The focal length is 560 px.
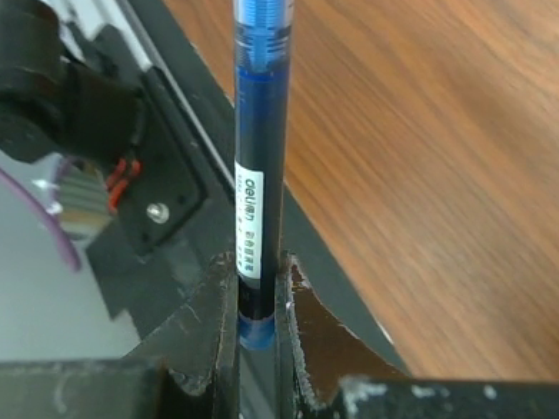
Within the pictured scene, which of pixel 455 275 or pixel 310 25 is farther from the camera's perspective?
pixel 310 25

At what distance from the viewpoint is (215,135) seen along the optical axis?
384 mm

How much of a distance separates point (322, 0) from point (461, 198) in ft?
0.51

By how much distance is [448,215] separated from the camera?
28.3 centimetres

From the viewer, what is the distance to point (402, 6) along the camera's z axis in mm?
318

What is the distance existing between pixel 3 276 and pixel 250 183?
0.45 metres

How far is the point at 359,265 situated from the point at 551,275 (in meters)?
0.09

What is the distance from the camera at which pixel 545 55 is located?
26.9 centimetres

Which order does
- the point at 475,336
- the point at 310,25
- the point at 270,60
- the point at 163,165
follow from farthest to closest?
the point at 163,165 → the point at 310,25 → the point at 475,336 → the point at 270,60

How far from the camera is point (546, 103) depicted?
266 mm

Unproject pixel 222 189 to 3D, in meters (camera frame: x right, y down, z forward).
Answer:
(-0.038, -0.013, 0.367)

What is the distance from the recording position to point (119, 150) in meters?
0.39

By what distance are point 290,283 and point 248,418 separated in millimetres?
226

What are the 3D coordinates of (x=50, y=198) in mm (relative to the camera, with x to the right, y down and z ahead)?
(-192, -10, 464)

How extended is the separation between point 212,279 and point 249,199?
0.076ft

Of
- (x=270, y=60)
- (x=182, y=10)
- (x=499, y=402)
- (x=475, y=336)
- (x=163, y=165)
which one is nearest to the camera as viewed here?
(x=499, y=402)

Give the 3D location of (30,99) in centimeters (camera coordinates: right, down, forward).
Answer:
(-13.9, -6.1, 30.7)

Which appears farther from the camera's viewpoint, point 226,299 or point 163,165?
point 163,165

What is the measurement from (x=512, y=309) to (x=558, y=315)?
1.9cm

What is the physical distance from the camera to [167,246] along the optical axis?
1.245 ft

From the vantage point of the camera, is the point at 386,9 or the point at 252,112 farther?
the point at 386,9

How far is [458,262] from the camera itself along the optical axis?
0.906 feet

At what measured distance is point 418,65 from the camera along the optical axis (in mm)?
307
